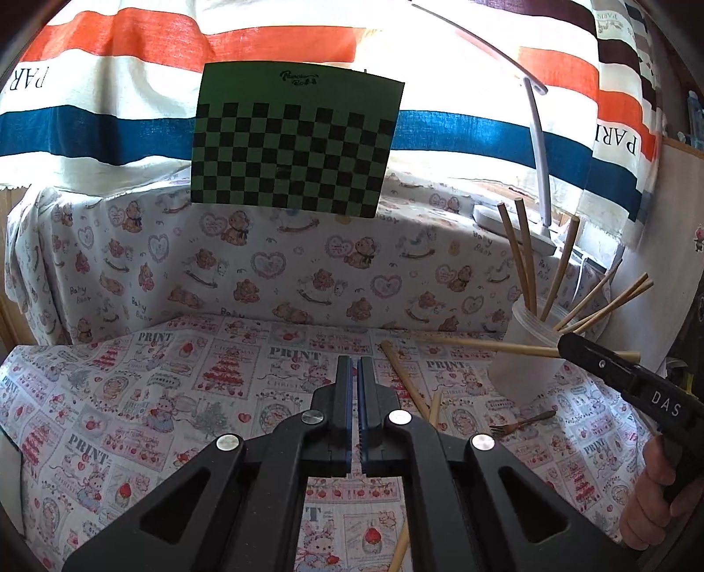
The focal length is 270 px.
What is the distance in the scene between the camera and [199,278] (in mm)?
268

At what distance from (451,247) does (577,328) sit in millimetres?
183

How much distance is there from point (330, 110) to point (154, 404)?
28.9 centimetres

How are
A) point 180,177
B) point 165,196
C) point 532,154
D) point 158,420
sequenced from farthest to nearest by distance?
1. point 532,154
2. point 180,177
3. point 165,196
4. point 158,420

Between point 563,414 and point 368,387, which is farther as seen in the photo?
point 563,414

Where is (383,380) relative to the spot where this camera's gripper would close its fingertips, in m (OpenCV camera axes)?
(0.034, 0.054, 0.136)

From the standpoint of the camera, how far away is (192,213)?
0.229 m

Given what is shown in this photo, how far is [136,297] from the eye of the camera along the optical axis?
10.17 inches

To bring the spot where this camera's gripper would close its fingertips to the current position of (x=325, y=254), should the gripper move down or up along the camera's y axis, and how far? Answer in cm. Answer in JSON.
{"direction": "up", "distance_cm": 7.6}

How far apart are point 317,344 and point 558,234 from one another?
1.615 ft

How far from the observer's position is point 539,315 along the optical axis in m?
0.286

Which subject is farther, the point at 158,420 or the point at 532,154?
the point at 532,154

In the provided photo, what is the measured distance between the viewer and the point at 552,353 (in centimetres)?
16.2

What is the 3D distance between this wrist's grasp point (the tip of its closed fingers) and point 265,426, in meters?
0.118

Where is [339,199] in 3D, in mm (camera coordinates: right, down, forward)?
(-10, -84, 229)

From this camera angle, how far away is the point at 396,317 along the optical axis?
0.336 m

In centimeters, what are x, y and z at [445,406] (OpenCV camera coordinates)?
(9.7, 11.4, 24.5)

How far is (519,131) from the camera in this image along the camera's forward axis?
29.6 cm

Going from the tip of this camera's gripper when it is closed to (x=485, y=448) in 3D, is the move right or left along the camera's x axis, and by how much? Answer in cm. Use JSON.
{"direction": "right", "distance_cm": 3.8}

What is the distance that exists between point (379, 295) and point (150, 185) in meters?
0.306

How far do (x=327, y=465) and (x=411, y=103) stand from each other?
0.410 m

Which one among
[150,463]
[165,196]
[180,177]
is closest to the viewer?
[150,463]

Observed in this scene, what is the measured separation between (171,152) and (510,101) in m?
0.470

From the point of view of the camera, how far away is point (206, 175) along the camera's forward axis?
19.7 cm

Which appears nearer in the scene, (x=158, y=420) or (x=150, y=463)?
(x=150, y=463)

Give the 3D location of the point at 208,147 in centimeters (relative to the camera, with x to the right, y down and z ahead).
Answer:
(-12.1, -12.5, 18.3)

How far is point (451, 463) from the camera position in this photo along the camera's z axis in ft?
0.203
